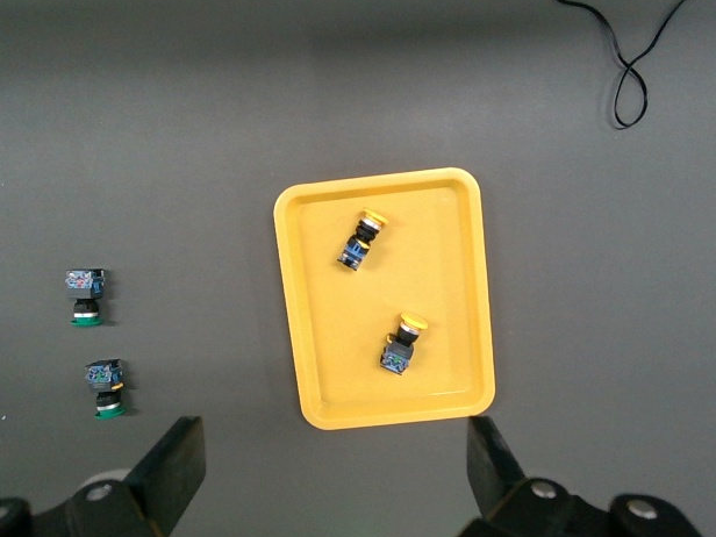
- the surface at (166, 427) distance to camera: 66 cm
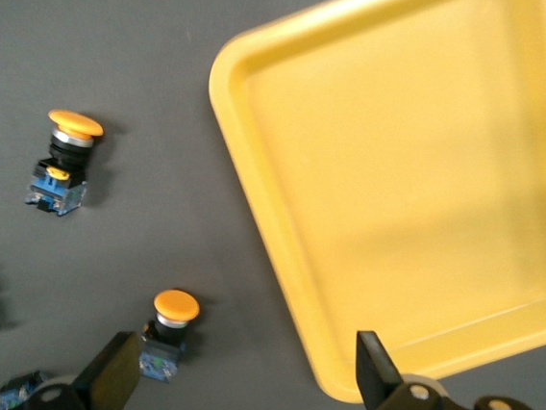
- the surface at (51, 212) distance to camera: 32 cm
